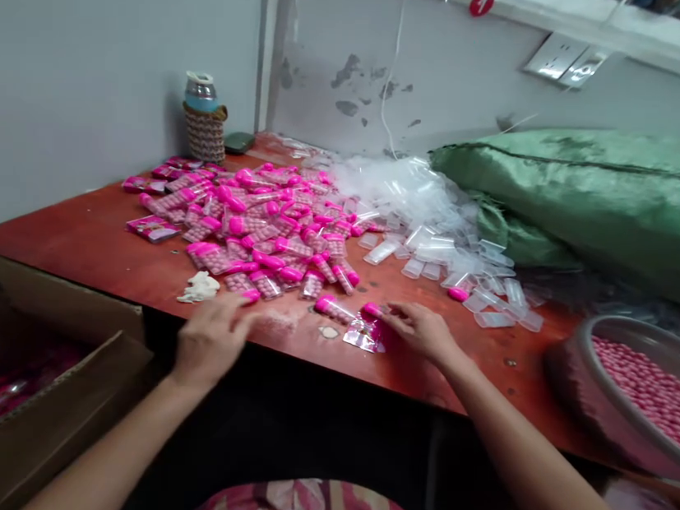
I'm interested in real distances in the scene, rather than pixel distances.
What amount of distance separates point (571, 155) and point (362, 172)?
468mm

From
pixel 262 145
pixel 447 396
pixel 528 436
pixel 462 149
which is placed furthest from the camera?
pixel 262 145

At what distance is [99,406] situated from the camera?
1.080 feet

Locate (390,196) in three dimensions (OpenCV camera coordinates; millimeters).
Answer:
(120, -189, 629)

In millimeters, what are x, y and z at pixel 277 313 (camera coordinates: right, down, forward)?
(-99, 123, 395)

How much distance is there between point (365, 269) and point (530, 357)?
35.5 centimetres

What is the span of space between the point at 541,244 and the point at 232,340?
0.625m

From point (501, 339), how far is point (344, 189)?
0.571 meters

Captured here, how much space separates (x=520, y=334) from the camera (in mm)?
508

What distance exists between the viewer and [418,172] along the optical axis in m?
0.709

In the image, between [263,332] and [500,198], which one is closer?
[263,332]

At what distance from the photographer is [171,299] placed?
1.204ft

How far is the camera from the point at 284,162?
31.43 inches

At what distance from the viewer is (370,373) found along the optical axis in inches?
14.31

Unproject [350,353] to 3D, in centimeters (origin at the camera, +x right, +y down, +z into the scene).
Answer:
(1.6, 19.5, 37.9)

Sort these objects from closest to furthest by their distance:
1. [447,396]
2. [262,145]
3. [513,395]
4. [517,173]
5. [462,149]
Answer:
[447,396] → [513,395] → [517,173] → [462,149] → [262,145]

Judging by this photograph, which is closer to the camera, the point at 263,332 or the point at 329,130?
the point at 263,332

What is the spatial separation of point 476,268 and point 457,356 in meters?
0.320

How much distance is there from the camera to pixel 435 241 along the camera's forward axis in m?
0.614

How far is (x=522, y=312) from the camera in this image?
1.760 ft

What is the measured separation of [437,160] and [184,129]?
62.8 centimetres

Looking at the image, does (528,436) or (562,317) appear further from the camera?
(562,317)

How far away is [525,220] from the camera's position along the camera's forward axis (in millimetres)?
572
